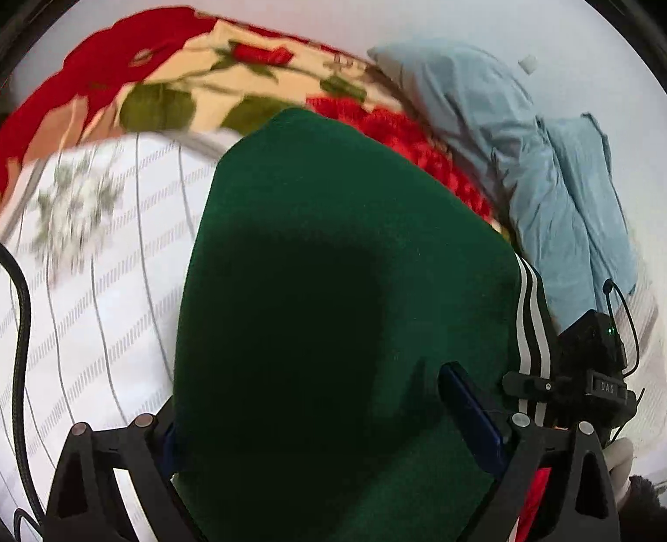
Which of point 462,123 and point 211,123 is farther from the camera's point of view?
point 462,123

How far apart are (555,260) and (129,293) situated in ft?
2.513

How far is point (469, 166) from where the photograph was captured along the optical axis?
20.45 inches

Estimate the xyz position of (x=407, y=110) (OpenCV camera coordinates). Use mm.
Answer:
(177, -387, 544)

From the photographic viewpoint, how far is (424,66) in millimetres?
427

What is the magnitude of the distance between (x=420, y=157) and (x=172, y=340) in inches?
19.98

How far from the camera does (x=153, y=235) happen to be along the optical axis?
211 millimetres

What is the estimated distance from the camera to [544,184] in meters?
0.439

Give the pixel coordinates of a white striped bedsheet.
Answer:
(89, 296)

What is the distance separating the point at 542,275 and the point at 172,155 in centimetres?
73.8

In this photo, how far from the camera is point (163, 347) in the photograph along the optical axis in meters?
0.175

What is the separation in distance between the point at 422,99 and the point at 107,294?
0.630m

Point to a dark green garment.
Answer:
(338, 296)

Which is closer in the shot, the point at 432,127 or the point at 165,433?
the point at 165,433

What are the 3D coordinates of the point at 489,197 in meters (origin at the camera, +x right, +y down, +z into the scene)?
(0.364, -0.177, 0.535)

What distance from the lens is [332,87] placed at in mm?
478

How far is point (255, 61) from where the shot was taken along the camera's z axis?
16.19 inches

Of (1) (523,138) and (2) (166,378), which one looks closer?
(2) (166,378)

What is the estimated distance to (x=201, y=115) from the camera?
0.296 metres
